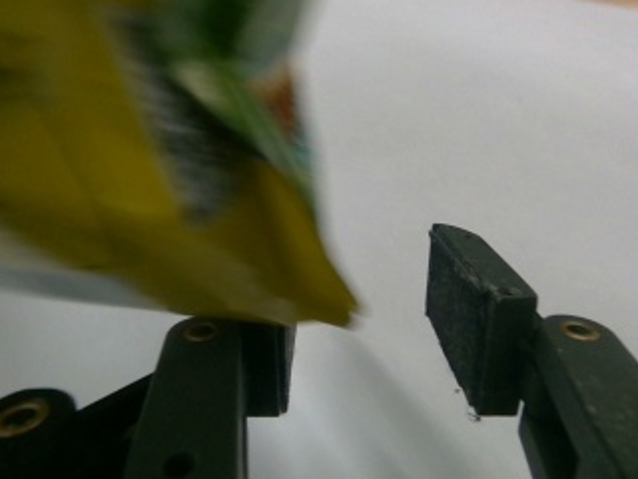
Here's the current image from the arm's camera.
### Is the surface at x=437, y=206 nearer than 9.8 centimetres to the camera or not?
Nope.

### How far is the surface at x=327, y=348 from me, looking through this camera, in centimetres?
Approx. 14.4 centimetres.

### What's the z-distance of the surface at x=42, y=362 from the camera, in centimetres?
Approx. 15.6 centimetres.

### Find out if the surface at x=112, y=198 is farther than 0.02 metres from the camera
Yep.

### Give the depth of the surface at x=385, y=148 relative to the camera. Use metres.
Approx. 0.226 metres.

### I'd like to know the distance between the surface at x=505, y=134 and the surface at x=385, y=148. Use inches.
Approx. 2.4 inches.

